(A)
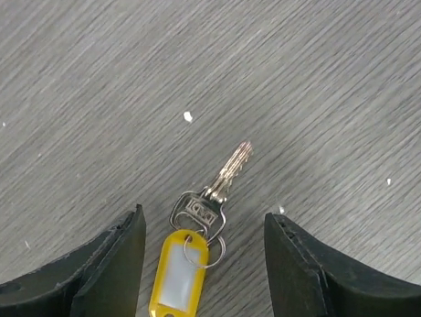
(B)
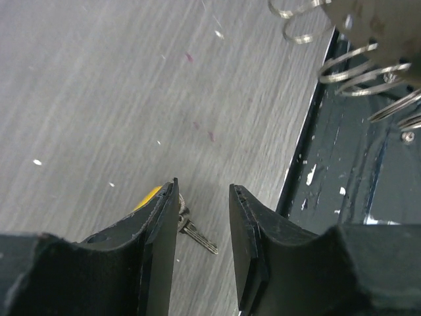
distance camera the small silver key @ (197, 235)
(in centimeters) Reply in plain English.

The small silver key @ (197, 235) sits 19.6 cm from the camera.

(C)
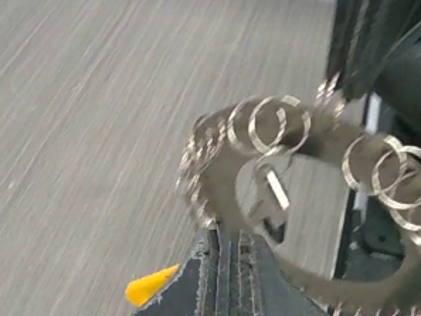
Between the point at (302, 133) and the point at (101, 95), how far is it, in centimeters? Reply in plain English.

The direct distance between the point at (101, 95) and the point at (302, 133) works out to 39.5 cm.

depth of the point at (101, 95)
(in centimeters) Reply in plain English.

The distance from the camera to the point at (101, 95) is 57.4 cm.

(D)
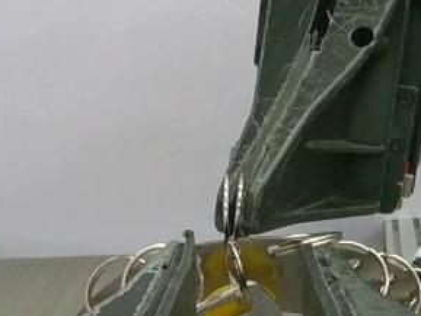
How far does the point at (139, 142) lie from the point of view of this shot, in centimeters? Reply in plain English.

The distance between the lens and the point at (139, 142) is 81.4 cm.

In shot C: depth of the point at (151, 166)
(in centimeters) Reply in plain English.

The point at (151, 166) has a depth from the camera of 51.1 cm.

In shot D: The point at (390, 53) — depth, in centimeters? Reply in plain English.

The distance between the lens and the point at (390, 53) is 20.5 cm.

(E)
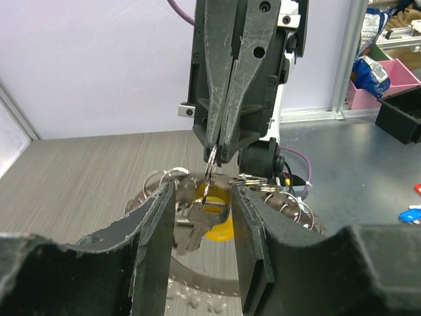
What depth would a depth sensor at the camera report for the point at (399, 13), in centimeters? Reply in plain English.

Along the camera's viewing axis, the point at (399, 13) is 130.4 cm out.

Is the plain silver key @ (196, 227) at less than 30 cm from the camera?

yep

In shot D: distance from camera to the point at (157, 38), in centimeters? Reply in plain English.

The depth of the point at (157, 38) is 74.1 cm.

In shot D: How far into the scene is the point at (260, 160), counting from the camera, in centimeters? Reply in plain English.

Measured from the camera, the point at (260, 160) is 16.7 cm away.

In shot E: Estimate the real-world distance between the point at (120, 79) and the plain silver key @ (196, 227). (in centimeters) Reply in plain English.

Straight-line distance, the point at (120, 79) to the plain silver key @ (196, 227): 70.8 cm.

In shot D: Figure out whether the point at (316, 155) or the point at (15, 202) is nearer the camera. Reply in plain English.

Weighing the point at (15, 202) against the point at (316, 155) for camera distance, the nearer is the point at (316, 155).

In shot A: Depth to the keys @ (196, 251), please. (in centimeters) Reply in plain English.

Relative to the camera, the keys @ (196, 251) sits at a depth of 15.7 cm.

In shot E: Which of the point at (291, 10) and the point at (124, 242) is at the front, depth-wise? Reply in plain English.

Looking at the point at (291, 10) and the point at (124, 242), what sits nearer the lens is the point at (124, 242).

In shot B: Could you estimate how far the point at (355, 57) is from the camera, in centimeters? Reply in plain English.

Looking through the camera, the point at (355, 57) is about 22.7 cm away.

